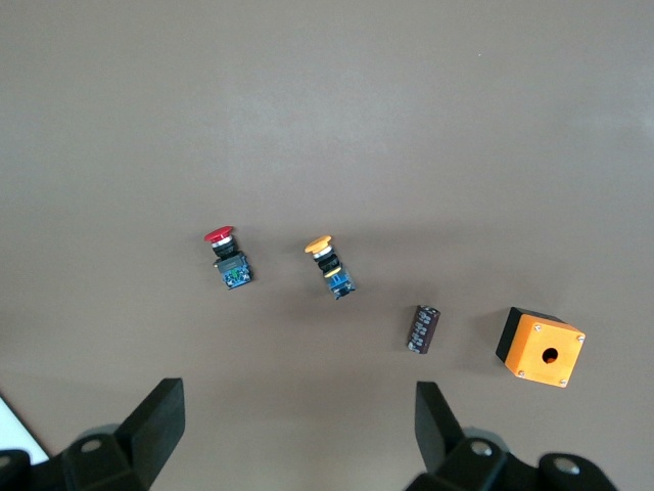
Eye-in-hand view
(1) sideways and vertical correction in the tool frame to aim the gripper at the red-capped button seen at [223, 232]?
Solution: Move 0.122 metres to the left and 0.038 metres up.
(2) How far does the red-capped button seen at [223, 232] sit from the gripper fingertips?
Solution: I estimate 0.375 metres.
